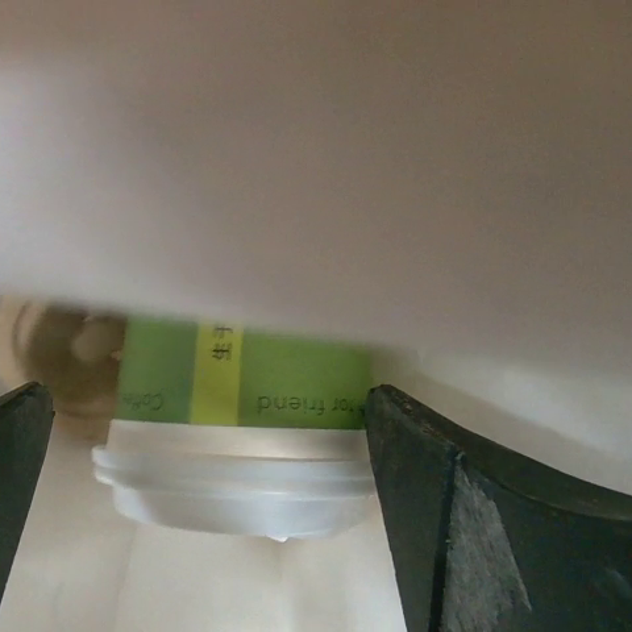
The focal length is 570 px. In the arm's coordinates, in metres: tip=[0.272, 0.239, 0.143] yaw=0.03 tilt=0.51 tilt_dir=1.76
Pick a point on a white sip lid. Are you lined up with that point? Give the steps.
White sip lid: at (273, 483)
Going straight down, the gripper lands at: (204, 389)
Error right in the image: about 0.018 m
Error up in the image: about -0.013 m
Image right, in the arm's axes = (cos(yaw), sin(yaw)) = (cos(0.03), sin(0.03)) = (1.000, 0.030)
Image up, in the arm's axes = (-sin(yaw), cos(yaw)) = (-0.030, 1.000)
Move = error right * image right + error up * image up = 0.018 * (1.000, 0.030) + (-0.013) * (-0.030, 1.000) = (0.018, -0.012) m
Goal = tip + move = (0.272, 0.239) + (0.018, -0.012) = (0.290, 0.227) m
Length of the move = sqrt(0.018^2 + (-0.012)^2) = 0.022 m
Lined up (within 0.02 m)? 0.022 >= 0.02, so no
